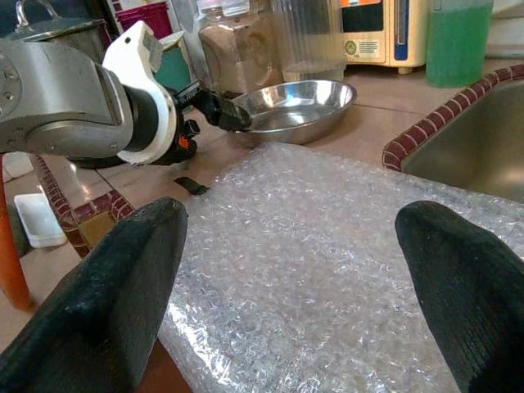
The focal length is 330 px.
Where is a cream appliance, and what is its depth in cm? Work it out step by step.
Pixel: (385, 30)
Opposite edges: (344, 36), (426, 36)
Size in the image = 426 − 344 = 82 px
Actual size ≈ 11.4 cm
Distance from the camera = focal length × actual size ÷ size in the image = 330 × 11.4 ÷ 82 = 45.9 cm
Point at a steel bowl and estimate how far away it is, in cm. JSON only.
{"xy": [295, 112], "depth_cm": 41.4}
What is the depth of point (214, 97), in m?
0.288
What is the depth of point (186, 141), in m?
0.295
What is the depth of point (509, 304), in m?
0.057
